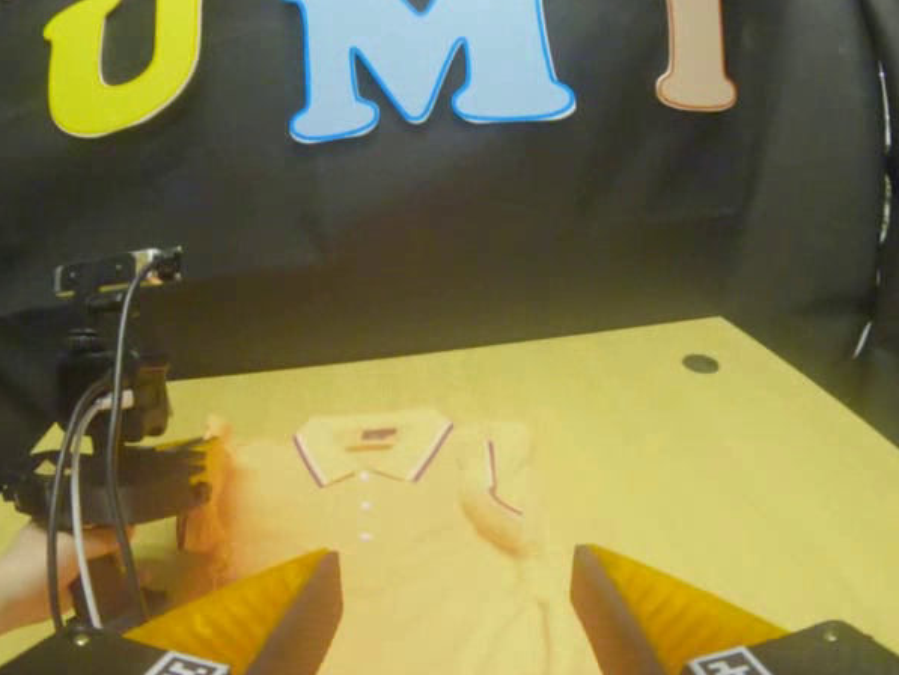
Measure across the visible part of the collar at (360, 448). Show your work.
Actual span ~ 15.6 cm
Edges: (299, 454), (444, 442)
Span in pixels = sqrt((444 - 299)**2 + (454 - 442)**2) = 145 px
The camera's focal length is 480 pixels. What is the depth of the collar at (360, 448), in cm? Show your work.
Distance = focal length * actual span / span in pixels = 480 * 15.6 / 145 = 51.6 cm
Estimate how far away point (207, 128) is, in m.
0.48
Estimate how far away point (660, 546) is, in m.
0.36
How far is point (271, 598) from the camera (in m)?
0.11
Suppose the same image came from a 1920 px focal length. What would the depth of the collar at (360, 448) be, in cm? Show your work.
Distance = focal length * actual span / span in pixels = 1920 * 15.6 / 145 = 206.6 cm
